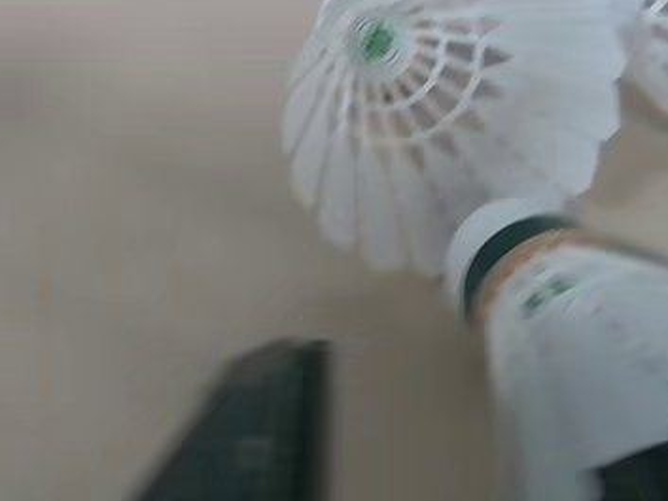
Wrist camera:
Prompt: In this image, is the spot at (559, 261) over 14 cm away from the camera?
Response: no

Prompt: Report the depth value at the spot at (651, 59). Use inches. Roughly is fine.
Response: 6

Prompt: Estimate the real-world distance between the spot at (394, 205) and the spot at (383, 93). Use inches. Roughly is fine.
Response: 1

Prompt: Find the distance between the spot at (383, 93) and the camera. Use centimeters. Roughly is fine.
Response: 15

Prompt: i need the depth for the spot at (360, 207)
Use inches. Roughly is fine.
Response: 6

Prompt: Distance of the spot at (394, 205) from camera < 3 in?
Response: no

